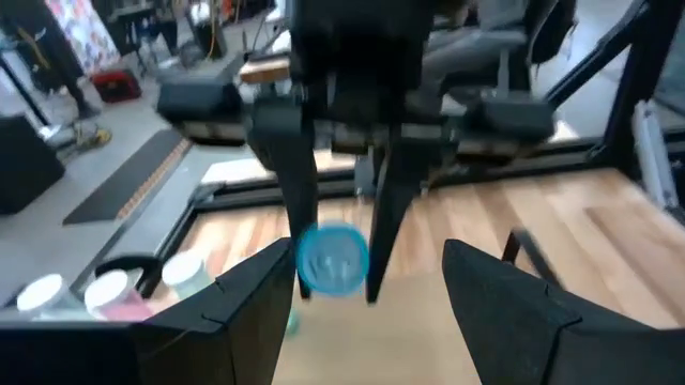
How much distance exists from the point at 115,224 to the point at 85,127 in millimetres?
2206

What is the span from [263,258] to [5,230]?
129.61 inches

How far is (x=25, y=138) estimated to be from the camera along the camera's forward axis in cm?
268.2

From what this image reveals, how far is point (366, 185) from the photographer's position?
1.956ft

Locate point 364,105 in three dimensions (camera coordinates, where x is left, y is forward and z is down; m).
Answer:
(-0.009, 0.156, -0.041)

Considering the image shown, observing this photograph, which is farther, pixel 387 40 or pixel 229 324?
pixel 387 40

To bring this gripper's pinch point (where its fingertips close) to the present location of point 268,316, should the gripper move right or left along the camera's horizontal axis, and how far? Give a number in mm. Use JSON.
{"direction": "left", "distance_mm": 27}

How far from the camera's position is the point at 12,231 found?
2.364m

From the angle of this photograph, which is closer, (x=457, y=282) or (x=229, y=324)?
(x=229, y=324)

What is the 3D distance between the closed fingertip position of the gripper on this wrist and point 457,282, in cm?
2.6

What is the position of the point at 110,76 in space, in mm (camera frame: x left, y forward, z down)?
(2878, 4216, -1463)

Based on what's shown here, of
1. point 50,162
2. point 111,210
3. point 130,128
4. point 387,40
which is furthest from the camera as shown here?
point 130,128

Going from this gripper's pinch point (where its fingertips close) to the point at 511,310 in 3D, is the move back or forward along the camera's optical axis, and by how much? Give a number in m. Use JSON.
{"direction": "back", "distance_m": 0.038}

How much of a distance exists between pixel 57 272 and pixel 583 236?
2.460 m

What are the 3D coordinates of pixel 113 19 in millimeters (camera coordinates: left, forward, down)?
(3063, 4545, -2331)

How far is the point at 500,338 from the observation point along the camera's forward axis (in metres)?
0.076

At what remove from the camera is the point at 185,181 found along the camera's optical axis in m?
2.557

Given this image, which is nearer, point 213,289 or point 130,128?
point 213,289

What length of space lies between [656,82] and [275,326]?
2.046 feet

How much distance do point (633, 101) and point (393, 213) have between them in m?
0.531

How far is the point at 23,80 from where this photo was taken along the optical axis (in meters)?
3.446

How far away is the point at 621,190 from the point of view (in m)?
0.508

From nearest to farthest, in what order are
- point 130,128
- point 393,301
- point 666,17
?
point 393,301 < point 666,17 < point 130,128

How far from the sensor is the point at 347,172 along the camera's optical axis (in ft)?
2.137

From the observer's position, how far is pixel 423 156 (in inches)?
6.17

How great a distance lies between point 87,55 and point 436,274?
18.937 ft

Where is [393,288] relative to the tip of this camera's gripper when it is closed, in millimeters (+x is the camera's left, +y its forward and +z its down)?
(-26, 149, 50)
